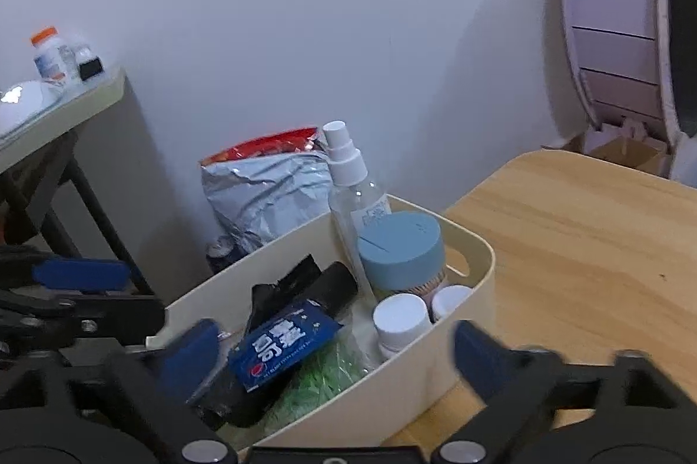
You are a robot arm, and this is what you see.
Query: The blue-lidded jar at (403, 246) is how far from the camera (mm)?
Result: 239 millimeters or so.
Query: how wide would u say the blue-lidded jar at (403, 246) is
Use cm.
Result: Something like 4.7 centimeters.
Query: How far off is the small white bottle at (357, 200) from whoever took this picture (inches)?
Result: Somewhere near 10.7 inches.
